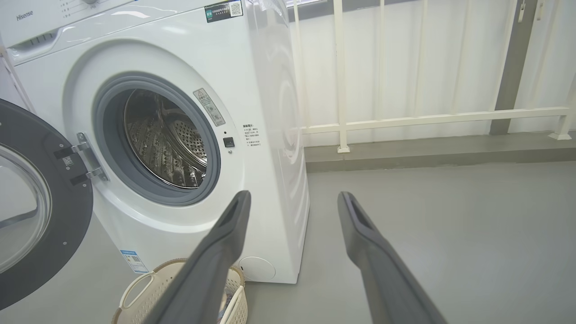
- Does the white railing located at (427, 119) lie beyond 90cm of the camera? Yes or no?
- Yes.
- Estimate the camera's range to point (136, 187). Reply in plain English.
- 61.5cm from the camera.
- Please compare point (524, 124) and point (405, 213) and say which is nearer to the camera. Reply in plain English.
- Point (405, 213) is nearer.
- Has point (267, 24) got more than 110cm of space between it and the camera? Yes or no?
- No.
